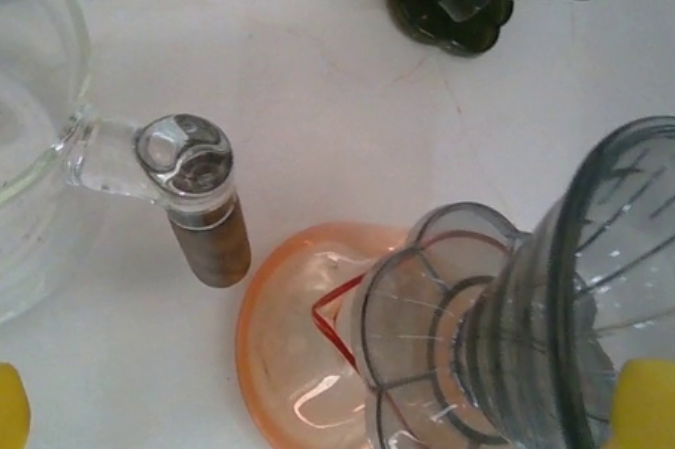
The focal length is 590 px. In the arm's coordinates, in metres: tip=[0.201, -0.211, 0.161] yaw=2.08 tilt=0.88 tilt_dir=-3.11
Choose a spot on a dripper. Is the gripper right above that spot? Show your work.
Dripper: pixel (489, 334)
Spot straight below the gripper: (127, 374)
Gap right in the image ≈ 0.055 m
Gap up in the image ≈ 0.010 m
Image right, in the arm's axes = (cos(yaw), sin(yaw)) = (cos(2.08), sin(2.08)) = (-0.487, 0.873)
Image up, in the arm's axes = (-sin(yaw), cos(yaw)) = (-0.873, -0.487)
Move = gap right × image right + gap up × image up = 0.055 × (-0.487, 0.873) + 0.010 × (-0.873, -0.487) = (-0.036, 0.043) m
Goal = tip + move = (0.201, -0.211) + (-0.036, 0.043) = (0.165, -0.168) m
Length of the move = √((-0.036)² + 0.043²) = 0.056 m
Lined up (within 0.02 m)? 0.056 ≥ 0.02, so no
